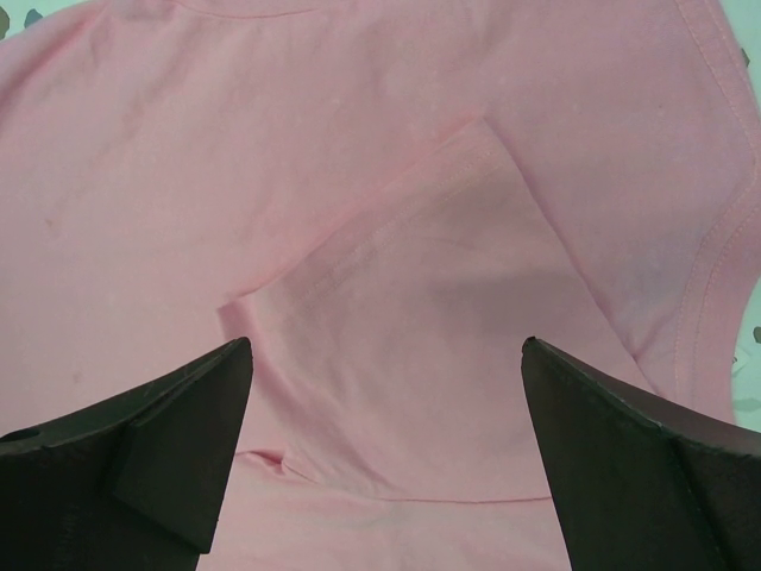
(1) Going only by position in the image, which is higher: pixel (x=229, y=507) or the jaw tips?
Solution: The jaw tips
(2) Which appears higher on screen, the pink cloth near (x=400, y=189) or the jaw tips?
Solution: The pink cloth near (x=400, y=189)
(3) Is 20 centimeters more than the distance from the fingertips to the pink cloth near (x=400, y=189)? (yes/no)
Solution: Yes
